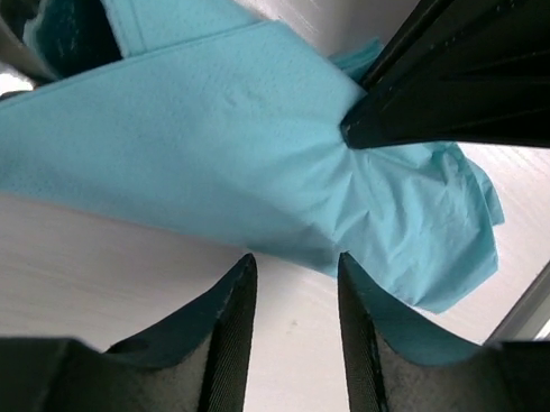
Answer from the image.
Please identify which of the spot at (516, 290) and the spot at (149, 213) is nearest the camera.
spot at (149, 213)
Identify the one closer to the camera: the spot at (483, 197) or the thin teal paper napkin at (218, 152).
thin teal paper napkin at (218, 152)
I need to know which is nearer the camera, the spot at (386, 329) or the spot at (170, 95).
spot at (386, 329)
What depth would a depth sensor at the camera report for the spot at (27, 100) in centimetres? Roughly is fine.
11
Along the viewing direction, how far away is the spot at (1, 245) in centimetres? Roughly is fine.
12
